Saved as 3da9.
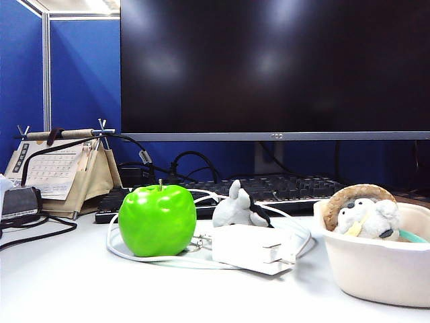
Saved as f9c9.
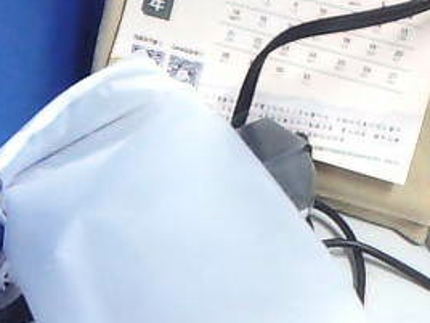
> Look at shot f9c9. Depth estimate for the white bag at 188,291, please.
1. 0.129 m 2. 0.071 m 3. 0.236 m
3. 0.236 m
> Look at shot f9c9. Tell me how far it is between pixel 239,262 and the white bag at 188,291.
0.020 m.
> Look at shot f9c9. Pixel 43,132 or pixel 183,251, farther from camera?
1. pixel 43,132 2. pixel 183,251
1. pixel 43,132
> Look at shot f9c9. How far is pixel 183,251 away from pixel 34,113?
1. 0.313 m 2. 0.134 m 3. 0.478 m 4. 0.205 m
2. 0.134 m
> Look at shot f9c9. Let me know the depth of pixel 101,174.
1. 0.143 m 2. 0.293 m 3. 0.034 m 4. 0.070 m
2. 0.293 m
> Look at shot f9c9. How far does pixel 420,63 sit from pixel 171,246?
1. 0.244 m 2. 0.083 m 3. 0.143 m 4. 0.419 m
3. 0.143 m
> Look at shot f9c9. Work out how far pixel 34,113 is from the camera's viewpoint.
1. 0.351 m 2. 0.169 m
1. 0.351 m
